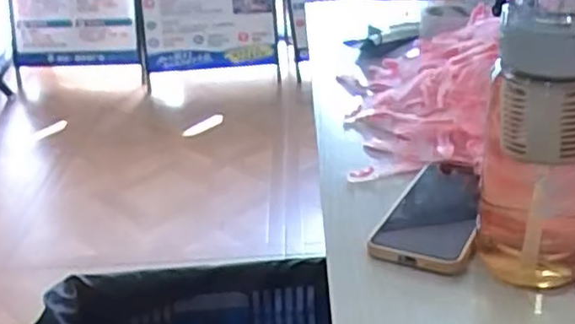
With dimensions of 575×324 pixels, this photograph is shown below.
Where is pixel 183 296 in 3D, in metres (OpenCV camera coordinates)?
(-0.169, 0.220, 1.140)

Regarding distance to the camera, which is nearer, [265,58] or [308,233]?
[308,233]

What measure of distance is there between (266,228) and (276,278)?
2.652 feet

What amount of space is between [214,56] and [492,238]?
2.413m

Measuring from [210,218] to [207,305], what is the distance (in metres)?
0.856

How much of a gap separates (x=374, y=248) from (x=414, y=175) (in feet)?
0.407

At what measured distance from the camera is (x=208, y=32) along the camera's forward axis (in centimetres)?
288.3

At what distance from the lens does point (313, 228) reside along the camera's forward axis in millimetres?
1885

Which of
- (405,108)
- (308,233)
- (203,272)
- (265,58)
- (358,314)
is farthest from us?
(265,58)

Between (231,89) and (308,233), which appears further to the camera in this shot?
(231,89)

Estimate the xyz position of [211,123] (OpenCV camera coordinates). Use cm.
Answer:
(-28.4, -14.5, 256.8)

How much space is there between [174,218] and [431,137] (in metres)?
1.501

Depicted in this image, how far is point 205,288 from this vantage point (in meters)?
1.131

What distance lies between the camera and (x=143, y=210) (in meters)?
2.181

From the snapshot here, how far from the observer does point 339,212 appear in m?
0.608

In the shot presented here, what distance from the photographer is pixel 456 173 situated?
24.71 inches

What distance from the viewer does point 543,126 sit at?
1.381ft

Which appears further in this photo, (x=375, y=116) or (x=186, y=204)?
(x=186, y=204)

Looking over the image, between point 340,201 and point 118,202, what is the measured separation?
5.747ft

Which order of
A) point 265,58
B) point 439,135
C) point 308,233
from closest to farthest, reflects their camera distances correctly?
point 439,135, point 308,233, point 265,58

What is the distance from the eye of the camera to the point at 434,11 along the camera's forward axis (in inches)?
39.39

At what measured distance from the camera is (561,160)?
0.427 m

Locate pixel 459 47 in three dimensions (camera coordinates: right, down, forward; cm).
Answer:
(19.6, -13.0, 75.7)
